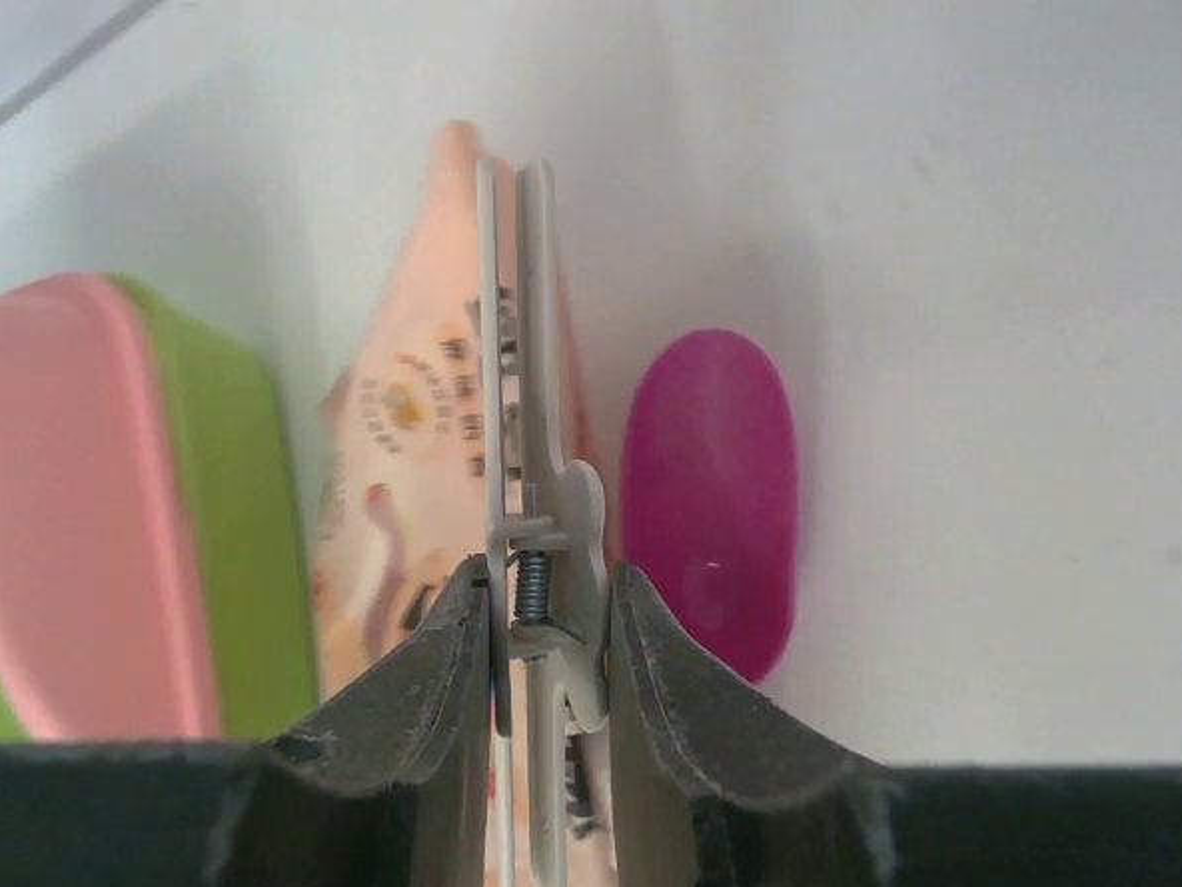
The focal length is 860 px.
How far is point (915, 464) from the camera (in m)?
0.29
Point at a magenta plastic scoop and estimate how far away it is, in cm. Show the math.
Position in the image: (711, 502)
Edges: (621, 507), (797, 507)
Apparent size = 797 - 621 = 176 px
Real size ≈ 6.2 cm
Depth = focal length × real size / apparent size = 860 × 6.2 / 176 = 30.3 cm
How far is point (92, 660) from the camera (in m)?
0.33
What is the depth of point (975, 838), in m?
0.03
